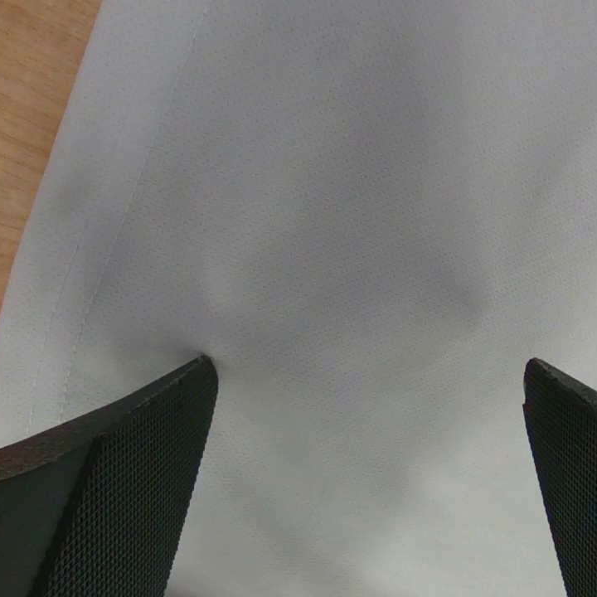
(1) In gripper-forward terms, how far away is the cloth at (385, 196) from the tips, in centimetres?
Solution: Around 3.5 centimetres to go.
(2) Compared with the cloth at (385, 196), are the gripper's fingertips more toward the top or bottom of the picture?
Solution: The gripper's fingertips are closer to the bottom edge than the cloth at (385, 196).
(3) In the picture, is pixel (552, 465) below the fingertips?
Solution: Yes.
